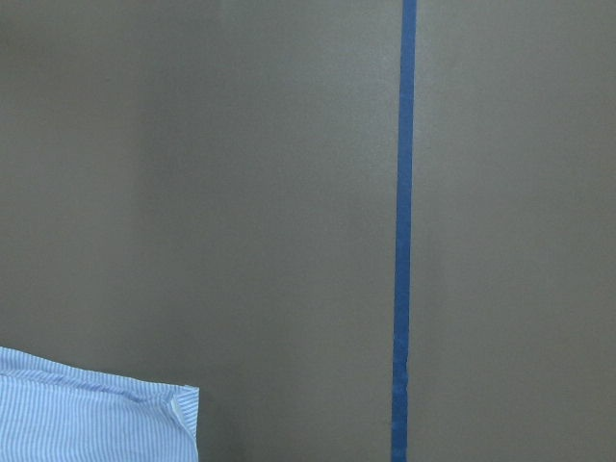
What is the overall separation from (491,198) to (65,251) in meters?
0.292

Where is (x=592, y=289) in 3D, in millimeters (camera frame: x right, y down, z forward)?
(187, 40, 294)

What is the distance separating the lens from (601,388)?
0.283 metres

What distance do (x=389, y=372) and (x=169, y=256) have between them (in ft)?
0.537

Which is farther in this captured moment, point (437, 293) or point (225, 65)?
point (225, 65)

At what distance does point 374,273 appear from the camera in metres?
0.297

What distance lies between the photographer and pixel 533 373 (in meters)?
0.285

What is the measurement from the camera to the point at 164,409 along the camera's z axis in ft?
0.924

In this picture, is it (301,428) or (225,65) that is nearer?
(301,428)

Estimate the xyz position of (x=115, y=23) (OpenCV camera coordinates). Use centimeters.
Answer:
(-14.4, -15.3, 33.0)

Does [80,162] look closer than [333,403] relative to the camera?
No

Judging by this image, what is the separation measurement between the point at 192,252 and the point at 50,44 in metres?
0.191

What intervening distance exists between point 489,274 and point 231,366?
0.180 metres

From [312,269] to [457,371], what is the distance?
0.374ft

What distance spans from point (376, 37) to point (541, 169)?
0.493ft

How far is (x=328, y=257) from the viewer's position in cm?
29.9

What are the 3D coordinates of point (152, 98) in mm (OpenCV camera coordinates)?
(-113, -94, 320)

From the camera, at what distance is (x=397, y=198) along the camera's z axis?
0.305 m

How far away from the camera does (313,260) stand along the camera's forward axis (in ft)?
0.981

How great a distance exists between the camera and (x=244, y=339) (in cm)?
29.1

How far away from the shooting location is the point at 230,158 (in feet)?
1.023
